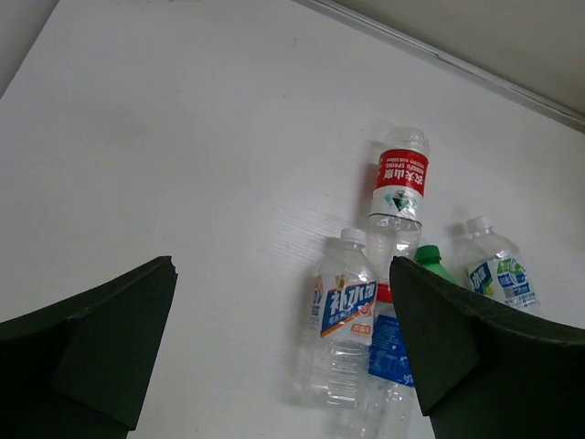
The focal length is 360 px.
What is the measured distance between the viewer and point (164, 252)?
41.3cm

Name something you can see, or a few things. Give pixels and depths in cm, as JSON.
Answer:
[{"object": "red-label bottle", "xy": [398, 193], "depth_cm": 44.0}]

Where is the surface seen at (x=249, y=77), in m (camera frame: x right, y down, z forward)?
(-0.061, -0.201, 0.485)

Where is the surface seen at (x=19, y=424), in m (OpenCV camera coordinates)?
(-0.055, 0.040, 0.071)

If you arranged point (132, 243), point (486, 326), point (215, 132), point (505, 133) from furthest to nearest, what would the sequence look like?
point (505, 133), point (215, 132), point (132, 243), point (486, 326)

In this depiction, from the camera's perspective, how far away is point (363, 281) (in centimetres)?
39.7

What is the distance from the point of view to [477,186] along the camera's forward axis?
53.9cm

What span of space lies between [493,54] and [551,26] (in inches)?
3.26

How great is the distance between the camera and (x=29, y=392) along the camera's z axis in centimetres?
7.0

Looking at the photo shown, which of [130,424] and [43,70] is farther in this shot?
[43,70]

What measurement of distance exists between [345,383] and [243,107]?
37.4 cm

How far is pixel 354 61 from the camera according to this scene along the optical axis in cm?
53.2

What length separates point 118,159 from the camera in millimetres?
422

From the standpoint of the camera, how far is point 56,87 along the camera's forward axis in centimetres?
42.2

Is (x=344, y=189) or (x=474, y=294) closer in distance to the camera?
(x=474, y=294)

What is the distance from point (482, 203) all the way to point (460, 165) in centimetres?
6.6

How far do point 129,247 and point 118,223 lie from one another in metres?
0.03

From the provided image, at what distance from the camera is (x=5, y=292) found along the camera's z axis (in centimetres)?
36.8
